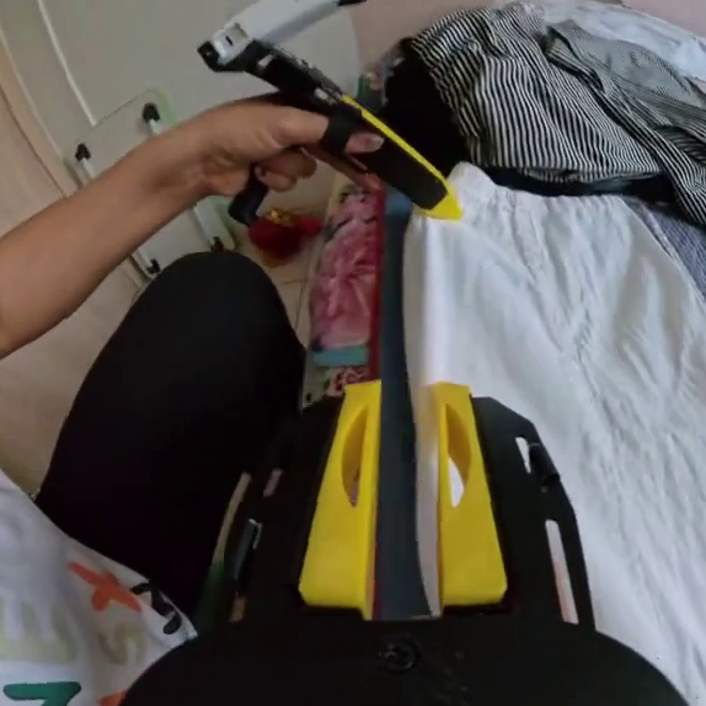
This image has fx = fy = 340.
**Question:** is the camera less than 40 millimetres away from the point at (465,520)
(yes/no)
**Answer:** no

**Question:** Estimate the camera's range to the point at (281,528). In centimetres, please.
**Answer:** approx. 7.1 centimetres

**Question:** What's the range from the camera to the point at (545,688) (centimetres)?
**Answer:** approx. 3.0 centimetres

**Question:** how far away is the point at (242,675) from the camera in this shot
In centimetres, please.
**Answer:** approx. 3.9 centimetres

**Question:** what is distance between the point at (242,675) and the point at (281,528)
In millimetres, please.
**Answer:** approx. 34 millimetres

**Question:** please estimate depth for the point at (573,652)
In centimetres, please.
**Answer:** approx. 3.3 centimetres

